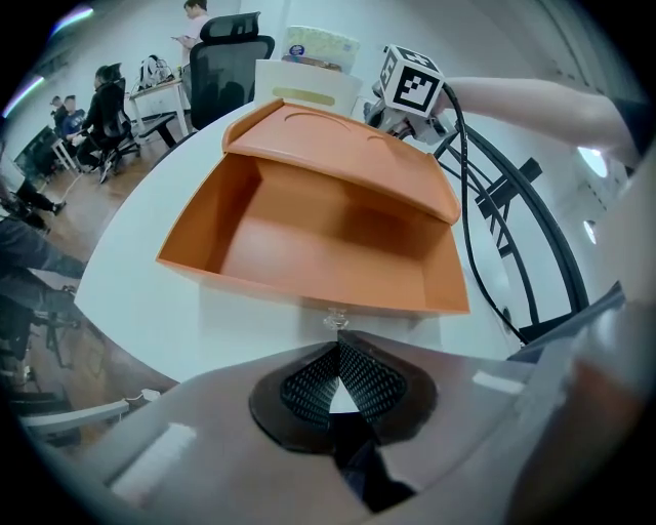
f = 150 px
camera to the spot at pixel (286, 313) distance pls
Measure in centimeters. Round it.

approx. 14 cm

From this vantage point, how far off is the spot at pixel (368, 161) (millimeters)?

approx. 139 mm

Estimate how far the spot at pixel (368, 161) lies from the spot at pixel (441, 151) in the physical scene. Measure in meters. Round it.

approx. 1.54 m

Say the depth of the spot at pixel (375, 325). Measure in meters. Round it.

approx. 0.15 m

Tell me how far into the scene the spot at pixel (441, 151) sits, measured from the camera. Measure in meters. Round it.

approx. 1.02 m

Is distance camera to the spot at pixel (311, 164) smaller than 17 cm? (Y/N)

Y

